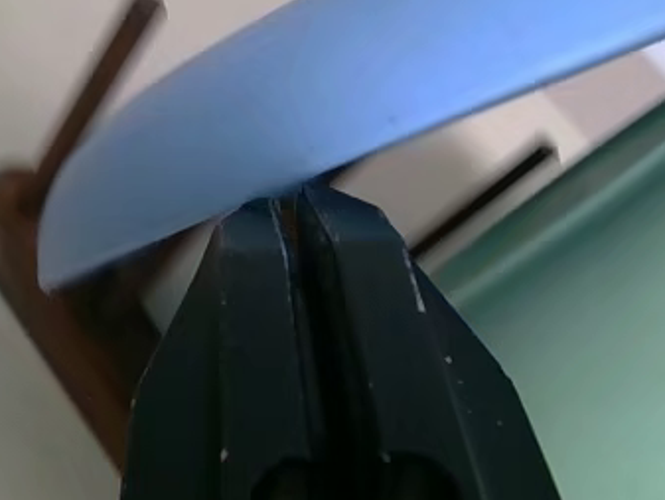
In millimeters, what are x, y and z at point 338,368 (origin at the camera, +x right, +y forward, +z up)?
(0, 69, -10)

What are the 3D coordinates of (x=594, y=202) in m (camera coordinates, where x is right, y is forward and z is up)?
(0.035, 0.111, 0.007)

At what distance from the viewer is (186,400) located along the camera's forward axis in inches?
2.54

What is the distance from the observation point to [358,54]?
0.09 meters

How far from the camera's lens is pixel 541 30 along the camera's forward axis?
3.31 inches

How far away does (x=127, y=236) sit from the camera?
100 mm

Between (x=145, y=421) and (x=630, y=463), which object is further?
(x=630, y=463)

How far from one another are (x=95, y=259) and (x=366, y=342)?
0.171 feet

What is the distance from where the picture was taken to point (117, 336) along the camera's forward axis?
20.0cm

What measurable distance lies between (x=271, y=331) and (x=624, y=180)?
6.4 cm

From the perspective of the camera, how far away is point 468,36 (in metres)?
0.09

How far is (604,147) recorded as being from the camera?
0.432 ft

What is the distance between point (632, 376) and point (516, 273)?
19 millimetres

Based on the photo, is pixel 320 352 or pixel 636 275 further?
pixel 636 275

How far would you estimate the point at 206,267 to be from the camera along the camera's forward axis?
77 mm

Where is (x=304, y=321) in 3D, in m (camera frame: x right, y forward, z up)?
(-0.003, 0.077, -0.007)

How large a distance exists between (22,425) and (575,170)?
5.70 inches

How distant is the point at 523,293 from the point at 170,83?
54mm

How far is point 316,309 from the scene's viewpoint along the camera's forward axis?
7.7 centimetres

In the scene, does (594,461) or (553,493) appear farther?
(594,461)

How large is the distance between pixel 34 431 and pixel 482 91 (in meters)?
0.16
